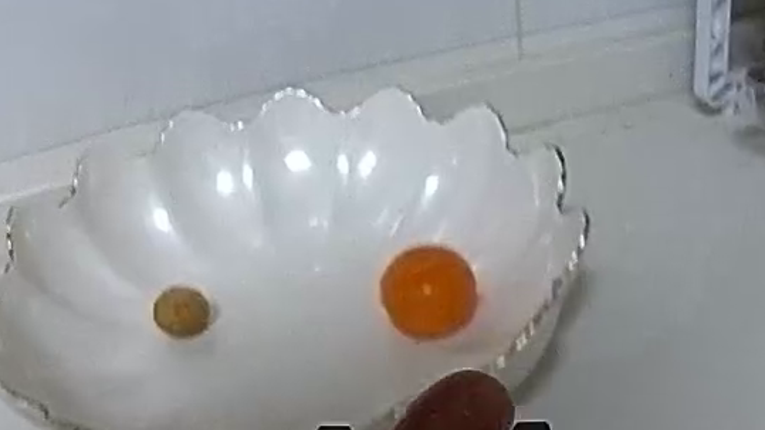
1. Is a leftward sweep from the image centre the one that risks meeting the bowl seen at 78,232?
Yes.
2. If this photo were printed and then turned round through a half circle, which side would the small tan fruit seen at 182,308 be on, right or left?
Right.
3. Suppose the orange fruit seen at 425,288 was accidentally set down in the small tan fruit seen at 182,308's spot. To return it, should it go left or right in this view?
Right.
